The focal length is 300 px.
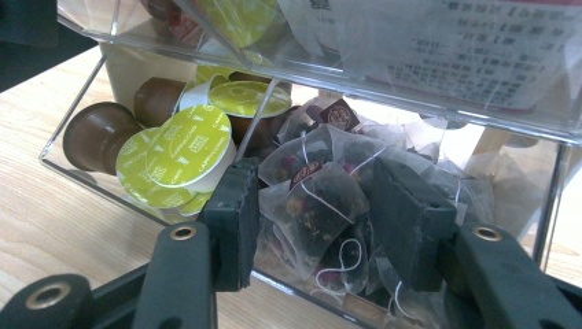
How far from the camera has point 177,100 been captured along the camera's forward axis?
8.19 inches

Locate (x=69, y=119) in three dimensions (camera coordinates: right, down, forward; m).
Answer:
(-0.151, -0.030, 0.203)

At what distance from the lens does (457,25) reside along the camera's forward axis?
0.077 m

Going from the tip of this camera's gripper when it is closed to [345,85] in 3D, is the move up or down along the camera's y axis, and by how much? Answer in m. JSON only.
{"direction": "up", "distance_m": 0.039}

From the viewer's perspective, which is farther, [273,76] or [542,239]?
[273,76]

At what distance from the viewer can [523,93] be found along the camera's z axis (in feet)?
0.295

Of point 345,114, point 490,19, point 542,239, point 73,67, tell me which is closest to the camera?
point 490,19

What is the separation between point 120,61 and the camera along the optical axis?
8.13 inches

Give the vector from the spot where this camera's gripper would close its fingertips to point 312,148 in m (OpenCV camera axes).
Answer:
(0.004, -0.015, 0.061)

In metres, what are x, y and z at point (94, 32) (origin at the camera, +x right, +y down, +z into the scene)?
(-0.120, -0.081, 0.181)

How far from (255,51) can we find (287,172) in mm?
70

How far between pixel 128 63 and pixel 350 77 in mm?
170

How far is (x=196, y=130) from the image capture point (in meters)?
0.166

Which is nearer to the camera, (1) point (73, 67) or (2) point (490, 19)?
(2) point (490, 19)

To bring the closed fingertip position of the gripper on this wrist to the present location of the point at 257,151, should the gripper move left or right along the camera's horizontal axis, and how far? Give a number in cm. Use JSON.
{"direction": "left", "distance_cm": 2.8}

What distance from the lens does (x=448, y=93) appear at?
0.336 ft

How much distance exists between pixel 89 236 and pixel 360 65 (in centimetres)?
24.3

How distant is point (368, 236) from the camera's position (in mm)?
154

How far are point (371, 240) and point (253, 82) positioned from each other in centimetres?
12.5

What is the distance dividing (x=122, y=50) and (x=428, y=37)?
0.654ft

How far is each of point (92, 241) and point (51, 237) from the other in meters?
0.037

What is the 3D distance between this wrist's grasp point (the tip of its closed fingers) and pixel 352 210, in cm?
5.0

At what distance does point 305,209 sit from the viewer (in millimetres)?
149

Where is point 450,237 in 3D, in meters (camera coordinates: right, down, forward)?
(0.037, 0.017, 0.068)

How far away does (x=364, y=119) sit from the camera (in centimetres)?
19.2

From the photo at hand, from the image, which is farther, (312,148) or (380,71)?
(312,148)

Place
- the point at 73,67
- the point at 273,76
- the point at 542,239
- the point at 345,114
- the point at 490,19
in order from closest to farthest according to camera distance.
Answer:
the point at 490,19
the point at 542,239
the point at 273,76
the point at 345,114
the point at 73,67
